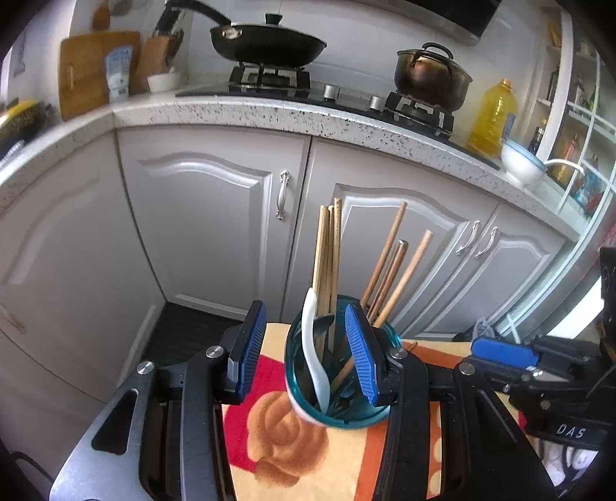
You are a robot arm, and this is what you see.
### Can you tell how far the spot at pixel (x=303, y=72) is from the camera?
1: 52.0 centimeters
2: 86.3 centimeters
1

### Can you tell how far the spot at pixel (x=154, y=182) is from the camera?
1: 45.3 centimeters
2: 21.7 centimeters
1

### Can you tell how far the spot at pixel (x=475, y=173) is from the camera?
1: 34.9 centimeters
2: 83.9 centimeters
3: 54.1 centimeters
1

